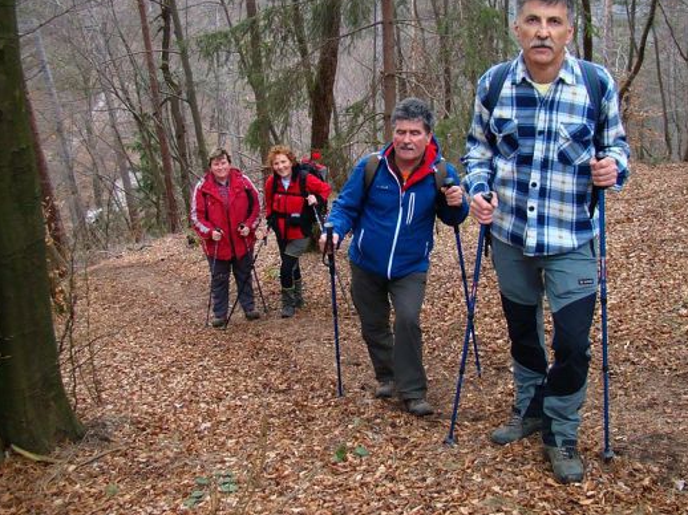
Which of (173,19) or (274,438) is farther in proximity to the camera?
(173,19)

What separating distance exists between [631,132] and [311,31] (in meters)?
15.0

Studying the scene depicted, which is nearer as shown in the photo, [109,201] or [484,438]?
[484,438]

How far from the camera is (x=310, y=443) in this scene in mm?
4219

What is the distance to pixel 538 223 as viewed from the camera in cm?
325

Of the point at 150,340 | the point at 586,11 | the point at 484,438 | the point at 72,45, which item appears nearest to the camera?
the point at 484,438

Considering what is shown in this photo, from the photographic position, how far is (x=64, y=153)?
80.6 ft

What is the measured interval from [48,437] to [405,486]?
214cm

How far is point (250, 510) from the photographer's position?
3404 mm

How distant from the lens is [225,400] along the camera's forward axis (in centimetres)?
516

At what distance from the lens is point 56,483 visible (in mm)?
3631

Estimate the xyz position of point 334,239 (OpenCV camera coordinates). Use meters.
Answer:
(-0.07, -0.13, 4.50)

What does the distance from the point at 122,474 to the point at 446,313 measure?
389 cm

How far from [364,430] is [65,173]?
26.2 metres

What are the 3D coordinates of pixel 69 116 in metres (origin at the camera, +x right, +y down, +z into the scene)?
(-10.64, -5.51, 24.71)

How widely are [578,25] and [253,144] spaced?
6629 millimetres

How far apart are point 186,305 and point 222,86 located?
24.3m

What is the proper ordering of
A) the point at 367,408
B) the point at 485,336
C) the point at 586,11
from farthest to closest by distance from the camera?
the point at 586,11 → the point at 485,336 → the point at 367,408

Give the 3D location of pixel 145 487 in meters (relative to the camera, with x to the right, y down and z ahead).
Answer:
(-1.14, 1.33, 3.71)

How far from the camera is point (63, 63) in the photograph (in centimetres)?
2336

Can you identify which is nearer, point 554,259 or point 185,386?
point 554,259

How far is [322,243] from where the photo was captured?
452 cm

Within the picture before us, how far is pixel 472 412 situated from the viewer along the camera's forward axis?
4.51 meters
